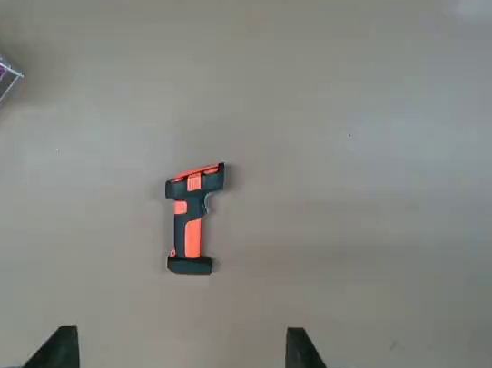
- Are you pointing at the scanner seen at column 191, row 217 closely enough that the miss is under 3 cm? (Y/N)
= Y
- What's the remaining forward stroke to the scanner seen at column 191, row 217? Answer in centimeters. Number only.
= 42.7
